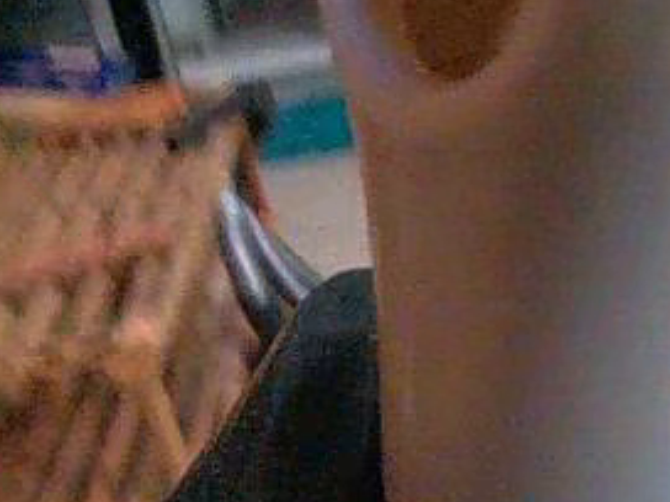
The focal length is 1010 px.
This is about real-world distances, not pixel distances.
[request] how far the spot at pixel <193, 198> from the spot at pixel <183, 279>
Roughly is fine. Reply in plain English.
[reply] The direct distance between the spot at pixel <193, 198> and the spot at pixel <183, 279> works out to 6 inches.
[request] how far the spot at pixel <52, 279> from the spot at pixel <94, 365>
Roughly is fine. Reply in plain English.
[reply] The direct distance between the spot at pixel <52, 279> and the spot at pixel <94, 365> works out to 6 inches.
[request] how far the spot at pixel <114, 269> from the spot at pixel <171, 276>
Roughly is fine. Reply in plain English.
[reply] The direct distance between the spot at pixel <114, 269> and the spot at pixel <171, 276> works out to 3 inches.
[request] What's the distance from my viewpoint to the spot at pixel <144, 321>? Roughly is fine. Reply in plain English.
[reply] Measured from the camera, the spot at pixel <144, 321> is 36 inches away.
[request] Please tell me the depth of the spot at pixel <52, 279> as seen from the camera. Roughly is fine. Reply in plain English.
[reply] The picture puts the spot at pixel <52, 279> at a depth of 39 inches.
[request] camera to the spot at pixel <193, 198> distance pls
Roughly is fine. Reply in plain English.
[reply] The distance from the camera to the spot at pixel <193, 198> is 43 inches.
